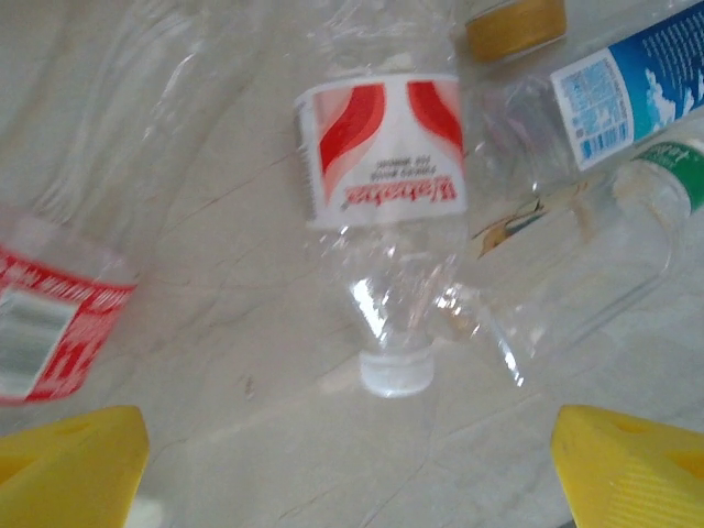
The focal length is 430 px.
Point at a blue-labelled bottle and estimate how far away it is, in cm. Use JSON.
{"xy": [628, 94], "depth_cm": 17.2}
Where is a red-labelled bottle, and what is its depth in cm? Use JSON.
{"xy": [48, 319], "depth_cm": 13.2}
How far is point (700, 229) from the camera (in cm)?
26.0
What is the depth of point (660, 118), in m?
0.18
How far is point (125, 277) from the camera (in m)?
0.15
